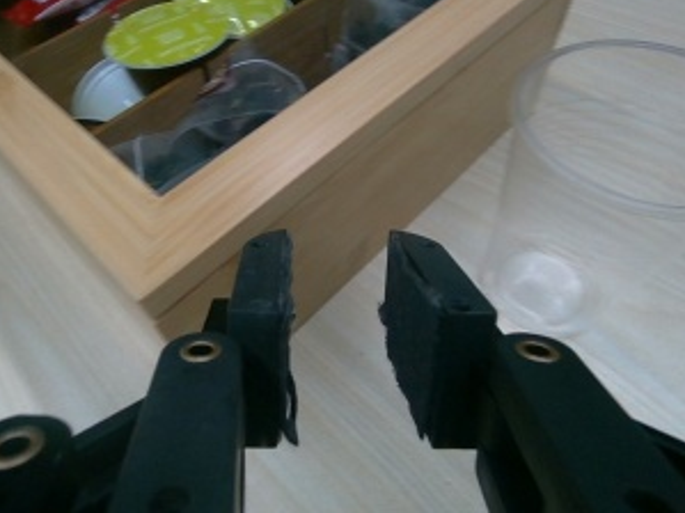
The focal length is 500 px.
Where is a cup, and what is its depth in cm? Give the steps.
Pixel: (644, 161)
Edge pixels: (618, 296), (664, 46)
Apparent size = sqrt((664 - 618)^2 + (296 - 46)^2) = 254 px
Actual size: about 7.9 cm
Distance = focal length * actual size / apparent size = 500 * 7.9 / 254 = 15.6 cm
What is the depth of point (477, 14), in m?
0.184
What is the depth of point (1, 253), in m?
0.248
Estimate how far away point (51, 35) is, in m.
0.240
